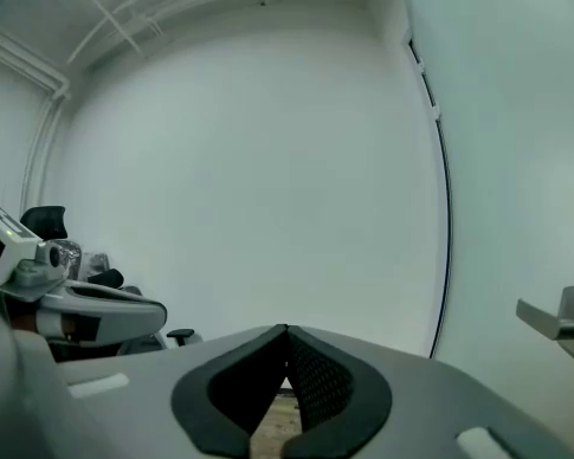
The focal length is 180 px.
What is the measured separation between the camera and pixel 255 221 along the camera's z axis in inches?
33.77

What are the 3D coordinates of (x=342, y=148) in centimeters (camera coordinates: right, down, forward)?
(27.1, -40.1, 82.1)

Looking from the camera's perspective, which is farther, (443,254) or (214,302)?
(214,302)

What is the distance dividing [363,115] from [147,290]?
1600 millimetres

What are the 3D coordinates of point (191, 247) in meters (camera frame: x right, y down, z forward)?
(-0.514, 0.094, 0.889)

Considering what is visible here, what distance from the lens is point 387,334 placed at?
2.407ft

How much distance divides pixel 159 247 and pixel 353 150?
1.176 meters

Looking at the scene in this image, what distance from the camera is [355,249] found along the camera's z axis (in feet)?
2.574

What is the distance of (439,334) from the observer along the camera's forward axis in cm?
55.8

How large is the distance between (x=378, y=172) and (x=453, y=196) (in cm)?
35.5

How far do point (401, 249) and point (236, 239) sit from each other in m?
0.795

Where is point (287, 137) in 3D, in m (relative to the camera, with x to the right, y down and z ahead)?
(-0.001, -0.468, 0.861)

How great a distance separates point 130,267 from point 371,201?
1.457m

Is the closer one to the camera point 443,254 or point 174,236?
point 443,254

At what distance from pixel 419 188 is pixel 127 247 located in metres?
1.703

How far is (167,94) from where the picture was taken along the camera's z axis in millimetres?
978

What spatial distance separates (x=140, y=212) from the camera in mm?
935

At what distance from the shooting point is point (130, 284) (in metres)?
0.912

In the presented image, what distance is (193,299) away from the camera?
874 millimetres

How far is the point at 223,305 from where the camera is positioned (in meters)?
0.856

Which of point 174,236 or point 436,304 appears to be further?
point 174,236
